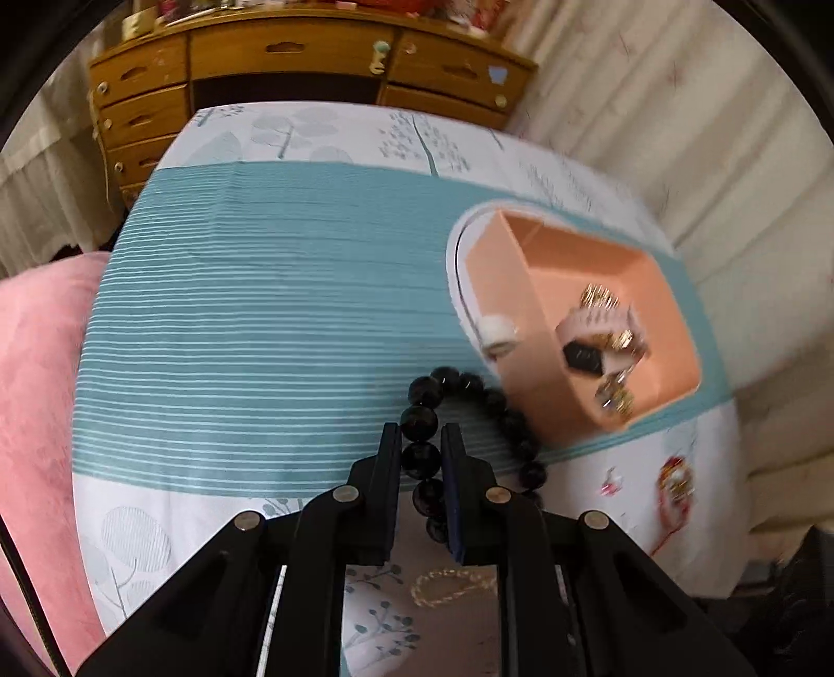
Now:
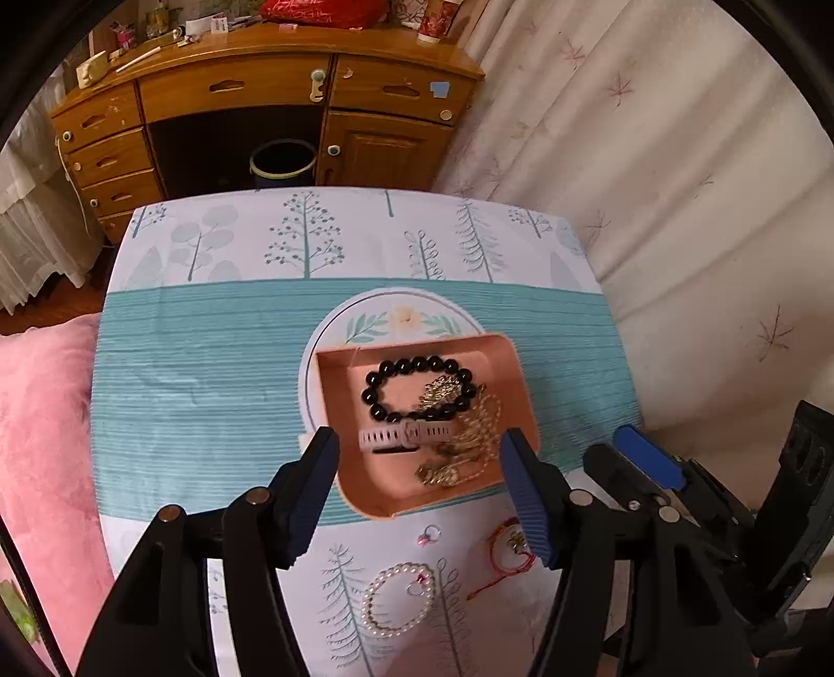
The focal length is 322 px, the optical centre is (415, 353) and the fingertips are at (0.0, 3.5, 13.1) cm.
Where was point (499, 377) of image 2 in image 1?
[642, 300]
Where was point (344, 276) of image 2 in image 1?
[475, 181]
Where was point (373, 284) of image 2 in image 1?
[507, 195]
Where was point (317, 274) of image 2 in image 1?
[445, 174]
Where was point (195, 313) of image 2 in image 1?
[289, 186]
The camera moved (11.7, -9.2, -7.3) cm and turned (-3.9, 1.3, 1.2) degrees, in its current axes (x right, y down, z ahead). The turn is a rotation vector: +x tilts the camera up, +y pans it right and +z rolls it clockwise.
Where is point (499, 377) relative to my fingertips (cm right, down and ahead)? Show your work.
Same point in image 1: (642, 300)
Lens distortion: too large to triangulate
Depth by eye ≈ 31.2 cm
Right of the camera ≈ 8.4 cm
Down from the camera ≈ 2.4 cm
Offset = (right, down, depth) - fingertips = (8.4, 2.4, 31.2) - (0.0, 3.5, 13.1) = (8.4, -1.1, 18.1) cm
If I closed now, would that point be between the fingertips? no
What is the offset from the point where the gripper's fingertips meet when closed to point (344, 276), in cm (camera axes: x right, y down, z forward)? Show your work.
Same point in image 1: (475, 181)
Lens distortion: too large to triangulate
Depth by eye ≈ 31.7 cm
Right of the camera ≈ -7.2 cm
Down from the camera ≈ -7.9 cm
Offset = (right, down, depth) - fingertips = (-7.2, -7.9, 31.7) - (0.0, 3.5, 13.1) = (-7.2, -11.4, 18.6) cm
If I closed now, would that point be between the fingertips? no
